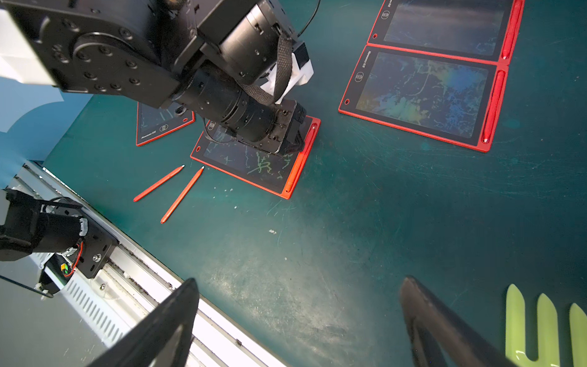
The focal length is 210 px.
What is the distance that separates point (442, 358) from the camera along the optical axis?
0.262 ft

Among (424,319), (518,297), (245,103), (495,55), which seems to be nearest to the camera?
(424,319)

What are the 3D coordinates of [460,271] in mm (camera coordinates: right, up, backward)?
(208, -102, -266)

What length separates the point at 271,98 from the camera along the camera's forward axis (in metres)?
0.22

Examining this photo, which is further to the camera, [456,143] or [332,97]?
[332,97]

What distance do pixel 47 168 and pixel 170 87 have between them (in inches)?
23.52

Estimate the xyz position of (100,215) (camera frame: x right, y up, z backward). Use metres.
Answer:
(-0.388, -0.060, -0.429)

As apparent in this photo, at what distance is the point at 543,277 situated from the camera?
246 mm

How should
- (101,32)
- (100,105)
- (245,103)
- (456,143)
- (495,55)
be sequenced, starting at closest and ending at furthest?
(101,32) → (245,103) → (456,143) → (495,55) → (100,105)

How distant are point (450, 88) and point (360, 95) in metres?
0.14

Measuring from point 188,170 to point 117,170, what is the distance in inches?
7.13

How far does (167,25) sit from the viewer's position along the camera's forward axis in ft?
0.53

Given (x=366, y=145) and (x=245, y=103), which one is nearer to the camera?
(x=245, y=103)

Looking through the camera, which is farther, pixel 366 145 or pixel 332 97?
pixel 332 97

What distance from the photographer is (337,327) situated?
281 millimetres

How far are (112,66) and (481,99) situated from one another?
1.486 ft

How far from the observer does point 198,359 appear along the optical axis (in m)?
0.31

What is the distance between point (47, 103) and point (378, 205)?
31.62 inches

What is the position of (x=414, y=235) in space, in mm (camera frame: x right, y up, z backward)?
(165, -65, -289)

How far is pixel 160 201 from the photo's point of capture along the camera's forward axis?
404 mm

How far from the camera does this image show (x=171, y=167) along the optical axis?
42.1 cm

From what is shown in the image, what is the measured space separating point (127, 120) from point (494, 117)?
717 millimetres

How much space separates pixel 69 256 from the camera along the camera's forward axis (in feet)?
1.32
